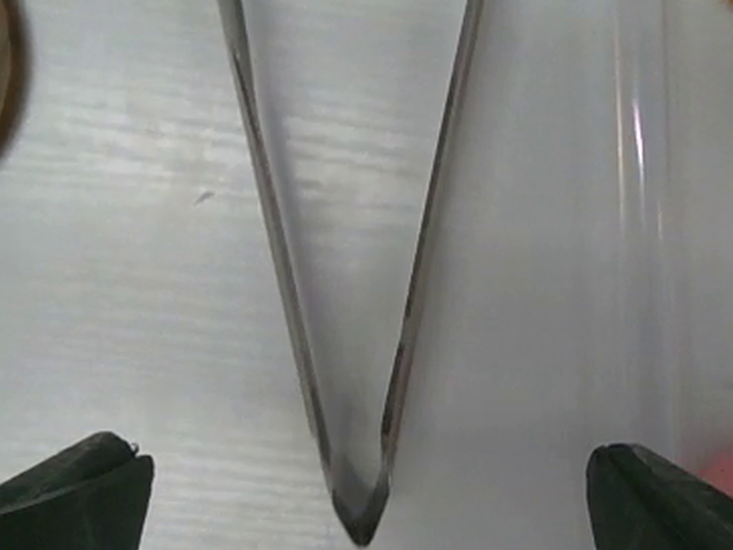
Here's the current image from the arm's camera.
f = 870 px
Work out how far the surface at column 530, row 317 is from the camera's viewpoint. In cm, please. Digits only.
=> 24.1
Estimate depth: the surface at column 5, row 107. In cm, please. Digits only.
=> 24.0
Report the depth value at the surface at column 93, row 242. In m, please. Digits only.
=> 0.245
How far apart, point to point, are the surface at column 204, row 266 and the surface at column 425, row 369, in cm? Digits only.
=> 6.8
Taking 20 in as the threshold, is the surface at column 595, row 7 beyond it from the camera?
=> No.
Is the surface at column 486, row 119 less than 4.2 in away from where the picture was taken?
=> No.
